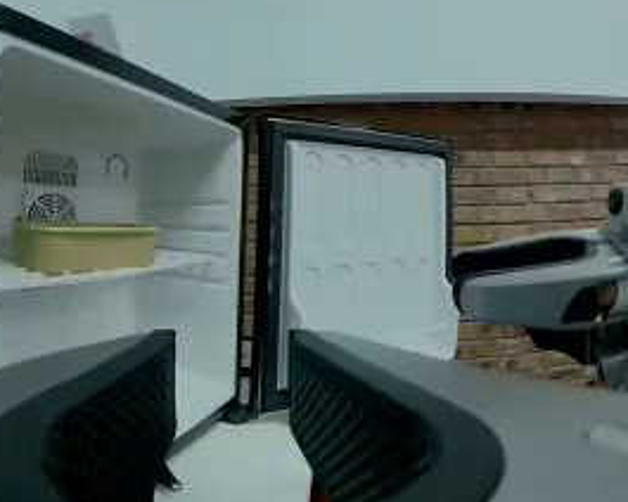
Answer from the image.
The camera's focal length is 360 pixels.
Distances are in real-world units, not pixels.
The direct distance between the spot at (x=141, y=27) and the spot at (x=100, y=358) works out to 113.7 cm.
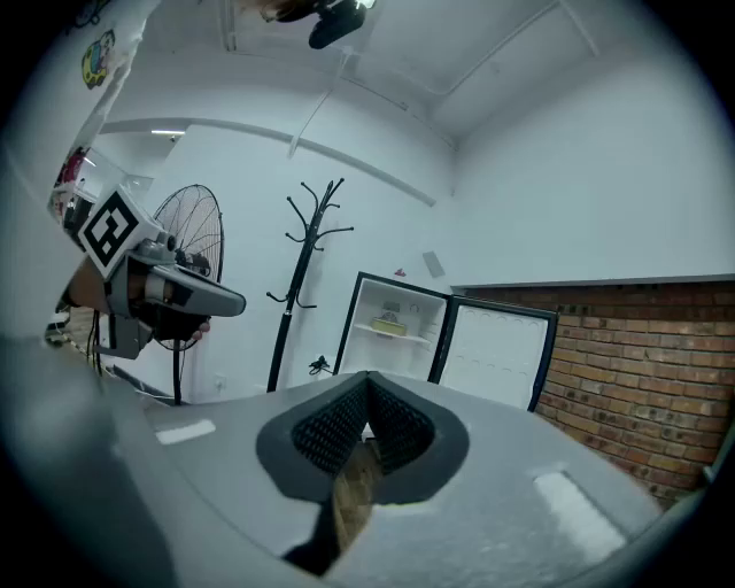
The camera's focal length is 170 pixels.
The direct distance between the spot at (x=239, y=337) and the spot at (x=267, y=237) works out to 64.2 cm.
